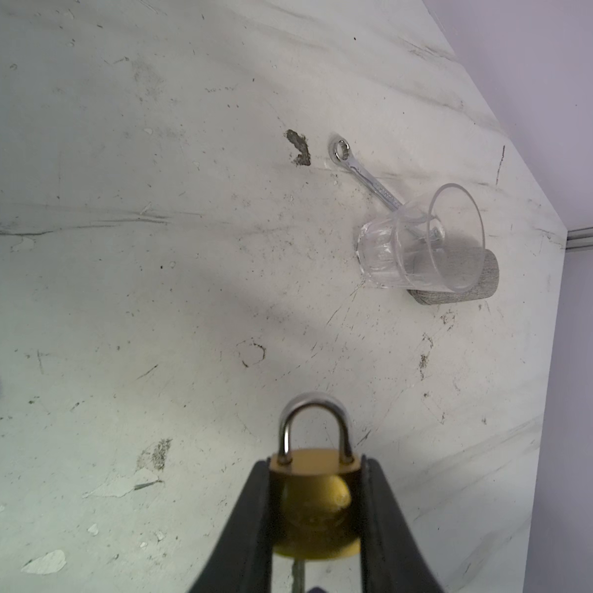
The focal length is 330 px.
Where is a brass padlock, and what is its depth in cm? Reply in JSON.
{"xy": [314, 476], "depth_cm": 8.2}
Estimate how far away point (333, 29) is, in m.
0.32
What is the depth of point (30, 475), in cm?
18.0
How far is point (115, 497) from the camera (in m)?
0.20
